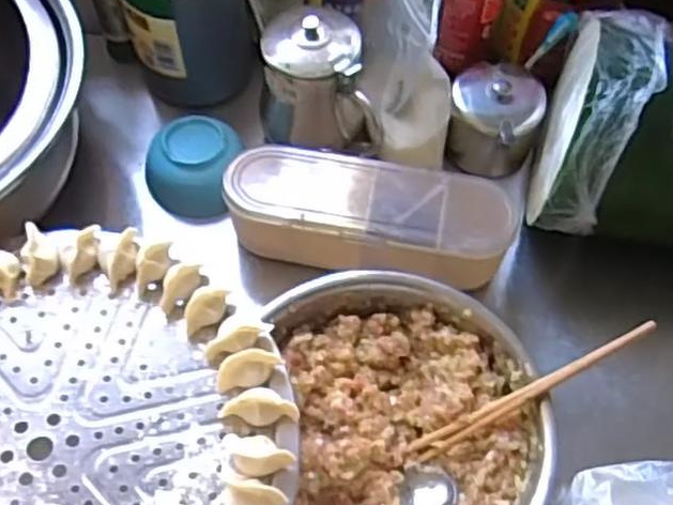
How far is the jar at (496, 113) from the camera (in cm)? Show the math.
Edges: (496, 64), (496, 178)
Actual span ≈ 11.6 cm
Apparent span = 178 − 64 = 114 px
Focal length ≈ 740 px
Depth = focal length × actual span / apparent span = 740 × 11.6 / 114 = 75.3 cm
